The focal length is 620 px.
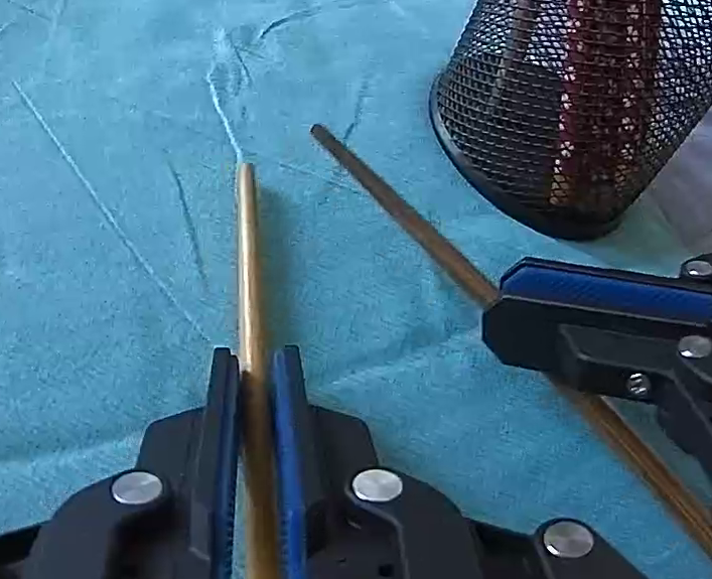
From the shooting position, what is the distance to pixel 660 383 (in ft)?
0.36

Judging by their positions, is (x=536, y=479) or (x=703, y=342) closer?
(x=703, y=342)

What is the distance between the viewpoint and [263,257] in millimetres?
147

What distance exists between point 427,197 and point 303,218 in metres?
0.04

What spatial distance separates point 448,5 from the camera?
0.770ft

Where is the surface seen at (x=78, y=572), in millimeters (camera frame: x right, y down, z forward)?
(-30, 34, 62)

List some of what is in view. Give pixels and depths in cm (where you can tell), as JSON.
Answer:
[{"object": "black mesh holder", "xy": [608, 63]}, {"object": "lighter chopstick", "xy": [248, 253], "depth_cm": 14.1}]

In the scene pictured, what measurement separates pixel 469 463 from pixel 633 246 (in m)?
0.10

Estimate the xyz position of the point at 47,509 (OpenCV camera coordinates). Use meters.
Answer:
(-0.056, 0.044, 0.102)

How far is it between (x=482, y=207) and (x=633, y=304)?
6.4cm

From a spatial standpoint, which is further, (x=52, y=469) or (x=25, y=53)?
(x=25, y=53)

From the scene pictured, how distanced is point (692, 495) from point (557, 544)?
0.10 m

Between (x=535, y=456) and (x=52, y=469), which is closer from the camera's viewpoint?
(x=52, y=469)

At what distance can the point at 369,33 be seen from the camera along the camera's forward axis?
208 mm

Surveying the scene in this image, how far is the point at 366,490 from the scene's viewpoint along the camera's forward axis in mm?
82

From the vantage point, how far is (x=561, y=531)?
7.4 centimetres

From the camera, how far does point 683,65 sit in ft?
0.44

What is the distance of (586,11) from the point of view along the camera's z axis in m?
0.13
